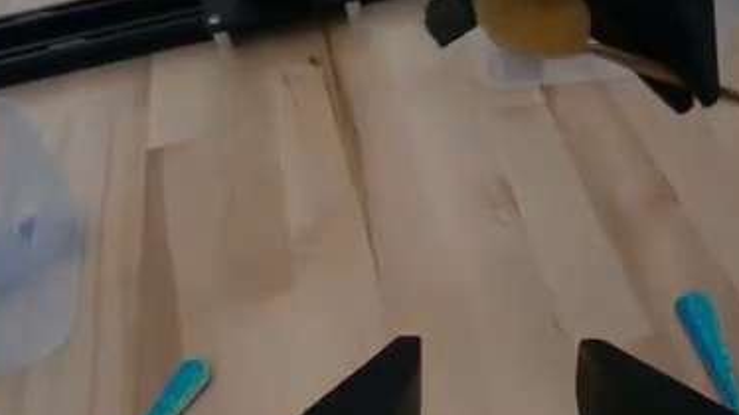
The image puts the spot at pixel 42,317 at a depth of 39.3 centimetres.
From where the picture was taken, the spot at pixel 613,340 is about 31.3 centimetres away.
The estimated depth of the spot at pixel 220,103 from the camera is 50.1 centimetres.
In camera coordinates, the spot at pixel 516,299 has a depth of 34.1 centimetres.
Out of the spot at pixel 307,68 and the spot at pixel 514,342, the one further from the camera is the spot at pixel 307,68.
